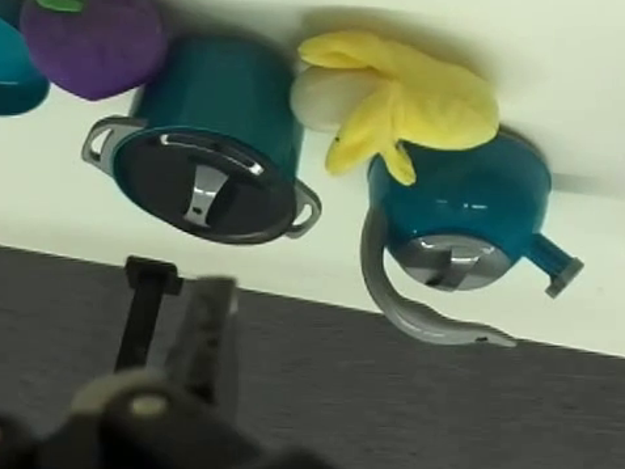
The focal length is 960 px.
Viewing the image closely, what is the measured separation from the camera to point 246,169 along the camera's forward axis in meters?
0.552

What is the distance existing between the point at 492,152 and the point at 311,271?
25.1 cm

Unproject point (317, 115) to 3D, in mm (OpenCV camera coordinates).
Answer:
(3, -69, 553)

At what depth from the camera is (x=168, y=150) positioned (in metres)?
0.546

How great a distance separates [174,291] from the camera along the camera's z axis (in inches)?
33.26

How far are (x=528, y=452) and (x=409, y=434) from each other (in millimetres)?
149

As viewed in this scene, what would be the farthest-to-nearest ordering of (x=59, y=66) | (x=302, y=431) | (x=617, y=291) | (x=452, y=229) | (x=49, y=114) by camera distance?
(x=302, y=431), (x=617, y=291), (x=49, y=114), (x=452, y=229), (x=59, y=66)

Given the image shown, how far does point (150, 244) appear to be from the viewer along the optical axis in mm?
829

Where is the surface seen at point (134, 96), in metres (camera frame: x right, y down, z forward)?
(-0.119, -0.092, 0.635)

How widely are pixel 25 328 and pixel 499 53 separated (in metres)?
0.886

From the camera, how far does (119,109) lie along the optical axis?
2.146ft

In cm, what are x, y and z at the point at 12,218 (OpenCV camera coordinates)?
(-25.7, -1.4, 82.2)

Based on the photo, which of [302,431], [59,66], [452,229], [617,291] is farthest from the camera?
[302,431]

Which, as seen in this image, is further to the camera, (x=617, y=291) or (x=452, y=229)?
(x=617, y=291)

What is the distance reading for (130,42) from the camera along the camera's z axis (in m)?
0.529

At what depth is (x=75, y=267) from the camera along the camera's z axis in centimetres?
129.8

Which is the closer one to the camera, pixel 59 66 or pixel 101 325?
pixel 59 66

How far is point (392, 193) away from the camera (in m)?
0.606

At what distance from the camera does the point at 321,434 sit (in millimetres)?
1221

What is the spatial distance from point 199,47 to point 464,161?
0.580 feet

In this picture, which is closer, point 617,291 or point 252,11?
point 252,11

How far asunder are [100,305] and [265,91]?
784mm

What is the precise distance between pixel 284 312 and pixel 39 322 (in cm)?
32.3
